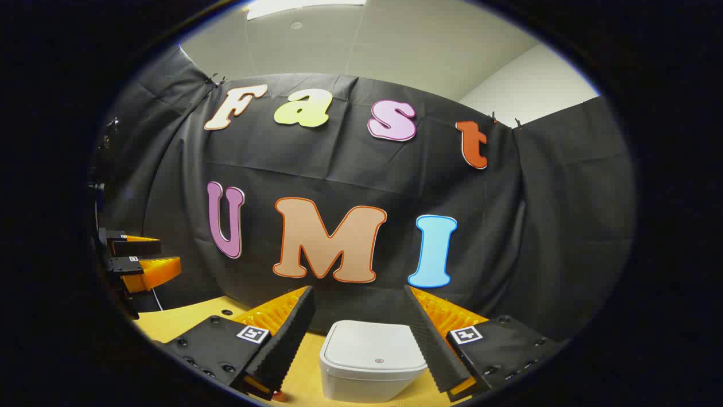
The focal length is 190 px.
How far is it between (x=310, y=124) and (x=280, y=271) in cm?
61.6

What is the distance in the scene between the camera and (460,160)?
0.66m

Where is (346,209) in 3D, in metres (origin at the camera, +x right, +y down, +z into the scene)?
(-0.048, 0.023, 0.580)

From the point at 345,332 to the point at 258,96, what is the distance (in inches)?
40.41

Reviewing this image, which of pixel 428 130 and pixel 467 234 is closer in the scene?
pixel 467 234

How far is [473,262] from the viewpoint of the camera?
1.861 feet

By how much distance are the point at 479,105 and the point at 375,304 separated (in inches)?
94.74

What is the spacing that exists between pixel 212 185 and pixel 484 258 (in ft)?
3.57

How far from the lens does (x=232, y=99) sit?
0.54 metres

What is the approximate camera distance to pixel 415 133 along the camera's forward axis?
0.67 m

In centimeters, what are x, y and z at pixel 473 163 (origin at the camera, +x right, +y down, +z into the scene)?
(48.5, -20.2, 66.8)

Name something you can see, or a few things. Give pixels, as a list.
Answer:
- garbage bin (374,364)

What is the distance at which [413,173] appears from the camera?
62.9 centimetres

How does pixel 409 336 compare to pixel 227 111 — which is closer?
pixel 409 336

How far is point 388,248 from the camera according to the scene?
0.58 meters

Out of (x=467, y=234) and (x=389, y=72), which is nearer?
(x=467, y=234)

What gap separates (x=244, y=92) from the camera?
1.861ft

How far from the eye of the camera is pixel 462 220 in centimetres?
61.1
